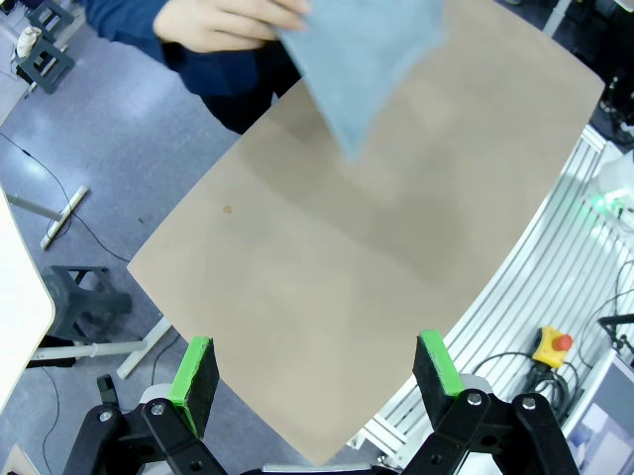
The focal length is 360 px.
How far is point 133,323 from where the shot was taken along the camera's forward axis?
165.1 cm

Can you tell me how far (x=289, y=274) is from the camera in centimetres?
69.4

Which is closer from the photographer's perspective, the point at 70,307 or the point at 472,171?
the point at 472,171

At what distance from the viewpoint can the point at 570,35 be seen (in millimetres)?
1675

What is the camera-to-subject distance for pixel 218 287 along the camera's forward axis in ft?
2.319

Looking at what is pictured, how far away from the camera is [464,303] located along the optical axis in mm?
642

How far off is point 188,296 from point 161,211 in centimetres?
119.8

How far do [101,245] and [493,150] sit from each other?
191.9 cm

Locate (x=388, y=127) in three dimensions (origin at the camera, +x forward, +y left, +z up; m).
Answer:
(0.732, -0.154, 0.248)

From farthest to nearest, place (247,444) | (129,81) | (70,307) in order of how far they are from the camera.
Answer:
(129,81), (247,444), (70,307)

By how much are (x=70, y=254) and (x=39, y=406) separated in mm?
1046

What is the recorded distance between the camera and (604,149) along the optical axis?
0.781 m

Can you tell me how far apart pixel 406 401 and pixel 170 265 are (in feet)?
1.978

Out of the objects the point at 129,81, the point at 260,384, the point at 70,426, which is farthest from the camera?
the point at 129,81

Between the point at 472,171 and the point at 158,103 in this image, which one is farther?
the point at 158,103

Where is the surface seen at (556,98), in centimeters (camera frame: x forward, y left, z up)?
(70.0, -59.3, 35.9)

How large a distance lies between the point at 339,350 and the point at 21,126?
10.192ft

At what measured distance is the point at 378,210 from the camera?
2.289 ft

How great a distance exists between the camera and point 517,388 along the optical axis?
716 mm

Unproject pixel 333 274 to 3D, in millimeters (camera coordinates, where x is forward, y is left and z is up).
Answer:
(684, -32, -60)

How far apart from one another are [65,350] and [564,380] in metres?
1.513

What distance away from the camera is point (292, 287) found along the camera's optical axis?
2.260 ft

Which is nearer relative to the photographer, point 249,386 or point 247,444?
point 249,386
